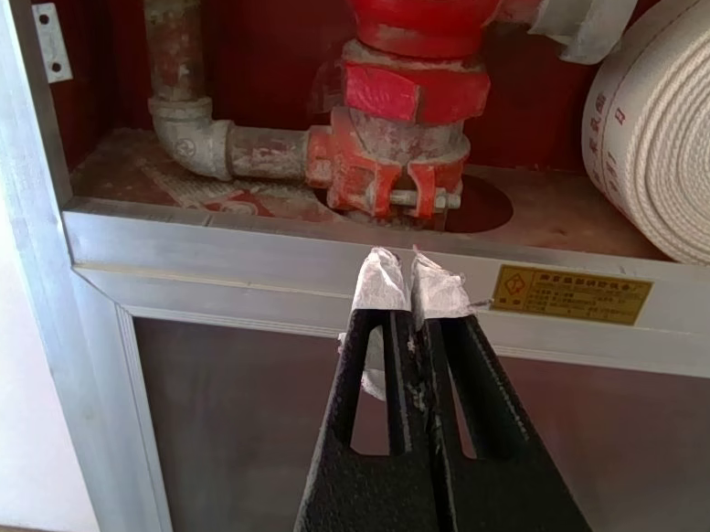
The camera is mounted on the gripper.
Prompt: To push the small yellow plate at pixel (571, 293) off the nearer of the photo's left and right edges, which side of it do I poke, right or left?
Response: left

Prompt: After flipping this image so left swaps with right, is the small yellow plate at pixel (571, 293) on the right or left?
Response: left

